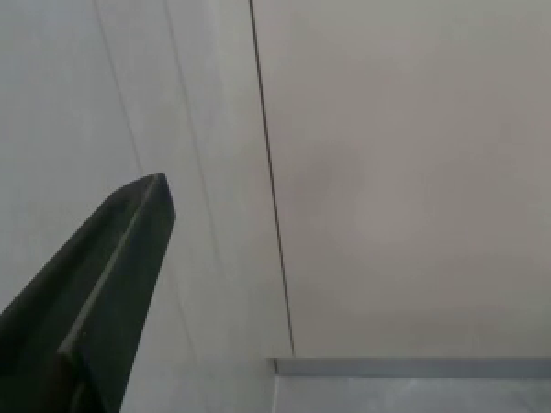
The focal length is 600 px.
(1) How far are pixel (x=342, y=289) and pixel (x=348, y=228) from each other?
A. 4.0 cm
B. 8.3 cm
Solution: B
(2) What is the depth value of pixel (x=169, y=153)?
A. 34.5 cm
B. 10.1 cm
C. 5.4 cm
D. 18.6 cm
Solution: A
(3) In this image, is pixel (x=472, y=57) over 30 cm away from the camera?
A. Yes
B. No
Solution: A
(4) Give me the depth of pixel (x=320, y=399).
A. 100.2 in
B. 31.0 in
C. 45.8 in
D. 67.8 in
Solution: B
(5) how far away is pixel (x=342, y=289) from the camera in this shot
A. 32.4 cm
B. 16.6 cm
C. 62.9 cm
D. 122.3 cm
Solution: C
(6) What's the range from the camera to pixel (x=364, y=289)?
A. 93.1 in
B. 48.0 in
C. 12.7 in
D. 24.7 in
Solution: D
